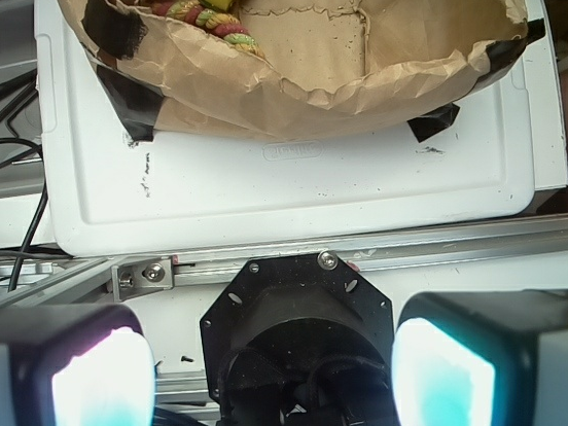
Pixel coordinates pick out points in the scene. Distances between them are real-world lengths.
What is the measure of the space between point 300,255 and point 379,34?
189mm

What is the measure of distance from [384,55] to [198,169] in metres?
0.179

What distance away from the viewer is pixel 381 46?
0.262 metres

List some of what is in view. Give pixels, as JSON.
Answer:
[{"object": "white worktop", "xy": [309, 186]}]

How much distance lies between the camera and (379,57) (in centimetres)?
26.3

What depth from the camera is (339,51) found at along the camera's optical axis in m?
0.265

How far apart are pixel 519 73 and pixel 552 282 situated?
0.203 meters

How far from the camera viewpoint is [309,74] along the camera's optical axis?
0.266 metres

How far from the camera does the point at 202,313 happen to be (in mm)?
323

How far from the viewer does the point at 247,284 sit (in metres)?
0.292

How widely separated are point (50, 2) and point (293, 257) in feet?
1.067

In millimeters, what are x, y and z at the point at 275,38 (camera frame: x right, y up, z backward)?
(-6, 137, -261)

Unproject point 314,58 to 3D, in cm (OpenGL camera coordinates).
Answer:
(2.4, 12.2, -26.4)

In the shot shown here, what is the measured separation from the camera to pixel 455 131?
302 mm

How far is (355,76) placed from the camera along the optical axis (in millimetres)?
267
